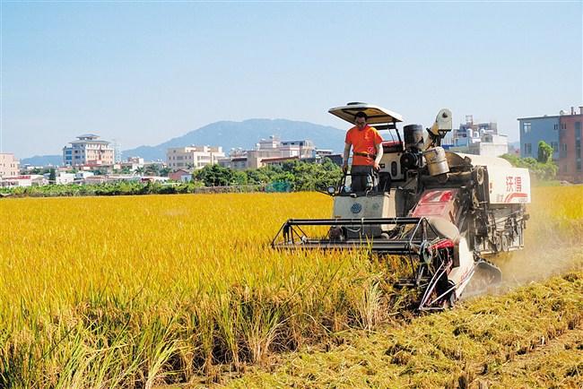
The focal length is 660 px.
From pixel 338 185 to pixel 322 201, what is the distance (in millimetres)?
14880

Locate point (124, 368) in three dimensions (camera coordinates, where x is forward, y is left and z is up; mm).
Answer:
(4641, 1182, -1232)

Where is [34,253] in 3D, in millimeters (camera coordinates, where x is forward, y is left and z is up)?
(8383, 3279, -750)

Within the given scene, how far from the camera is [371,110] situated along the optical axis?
8344 millimetres

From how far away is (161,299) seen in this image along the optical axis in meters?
5.01

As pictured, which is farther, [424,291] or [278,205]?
[278,205]

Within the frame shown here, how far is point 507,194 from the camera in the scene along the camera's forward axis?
9047mm

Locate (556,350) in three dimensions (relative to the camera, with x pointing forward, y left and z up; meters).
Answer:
(5.42, -2.19, -1.29)

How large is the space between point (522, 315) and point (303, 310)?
233 cm

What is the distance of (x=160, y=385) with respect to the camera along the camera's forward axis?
4.78 metres

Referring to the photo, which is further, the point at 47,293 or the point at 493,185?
the point at 493,185

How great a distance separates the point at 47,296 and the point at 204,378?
1.31 metres

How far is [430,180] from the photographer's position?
28.8ft

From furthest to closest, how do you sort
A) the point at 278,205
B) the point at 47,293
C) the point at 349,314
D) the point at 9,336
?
the point at 278,205 → the point at 349,314 → the point at 47,293 → the point at 9,336

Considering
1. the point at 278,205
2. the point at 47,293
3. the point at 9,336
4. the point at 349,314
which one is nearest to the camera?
the point at 9,336

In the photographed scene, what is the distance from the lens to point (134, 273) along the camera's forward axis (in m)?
5.77

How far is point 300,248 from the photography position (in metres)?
7.18

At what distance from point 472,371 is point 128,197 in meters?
40.1

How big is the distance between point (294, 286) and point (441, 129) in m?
3.86

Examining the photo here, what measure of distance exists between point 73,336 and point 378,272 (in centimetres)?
337

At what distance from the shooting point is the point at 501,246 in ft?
30.0

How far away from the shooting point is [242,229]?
436 inches
